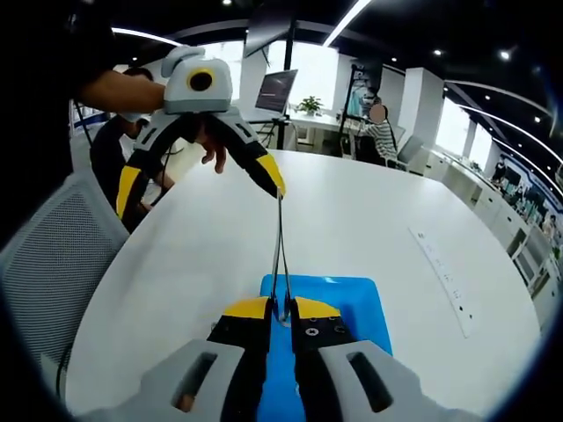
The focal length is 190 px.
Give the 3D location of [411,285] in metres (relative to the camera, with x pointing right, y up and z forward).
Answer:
(0.207, -0.113, 0.231)

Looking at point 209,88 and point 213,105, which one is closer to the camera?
point 209,88

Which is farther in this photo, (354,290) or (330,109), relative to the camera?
(330,109)

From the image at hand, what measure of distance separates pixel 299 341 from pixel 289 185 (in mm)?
415

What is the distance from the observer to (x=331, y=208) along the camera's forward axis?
1.285 feet

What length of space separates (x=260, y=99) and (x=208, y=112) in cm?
88.9

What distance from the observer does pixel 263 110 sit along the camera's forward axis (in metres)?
0.867

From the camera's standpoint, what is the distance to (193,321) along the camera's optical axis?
168 mm

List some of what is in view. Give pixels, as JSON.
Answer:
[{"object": "tweezers", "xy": [281, 238]}]

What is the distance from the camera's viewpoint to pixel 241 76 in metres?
3.326

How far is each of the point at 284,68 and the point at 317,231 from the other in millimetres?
871

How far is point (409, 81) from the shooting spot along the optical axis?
8.457ft

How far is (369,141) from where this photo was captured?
79.58 inches

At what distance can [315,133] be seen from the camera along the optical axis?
268.4cm

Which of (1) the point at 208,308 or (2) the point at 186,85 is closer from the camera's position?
(2) the point at 186,85

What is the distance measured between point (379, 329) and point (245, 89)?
4574 millimetres

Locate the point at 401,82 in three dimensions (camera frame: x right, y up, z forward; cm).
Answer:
(280.9, 313.9, 285.8)

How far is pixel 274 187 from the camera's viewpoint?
180 mm
